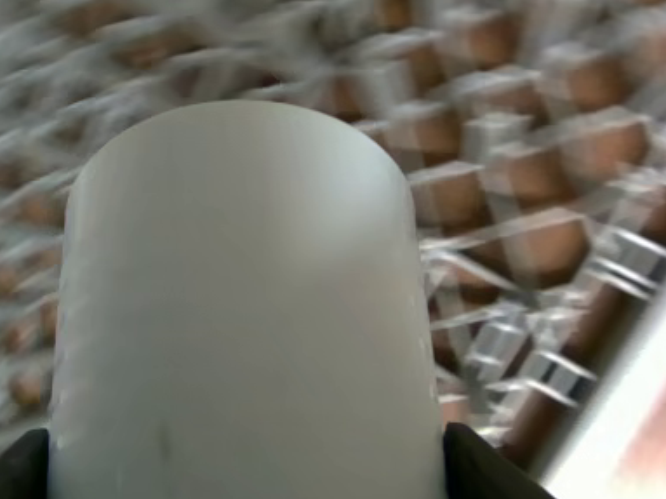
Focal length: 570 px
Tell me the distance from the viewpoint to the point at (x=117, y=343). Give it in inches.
The point at (x=117, y=343) sits about 2.9 in away.

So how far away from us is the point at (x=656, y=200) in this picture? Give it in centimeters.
The depth is 28.5 cm.

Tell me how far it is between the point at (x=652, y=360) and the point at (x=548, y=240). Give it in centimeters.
7.4 cm

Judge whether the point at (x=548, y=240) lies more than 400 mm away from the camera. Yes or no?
No

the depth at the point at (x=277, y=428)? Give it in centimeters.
6.9 cm from the camera.

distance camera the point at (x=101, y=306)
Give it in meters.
Roughly 0.077 m.

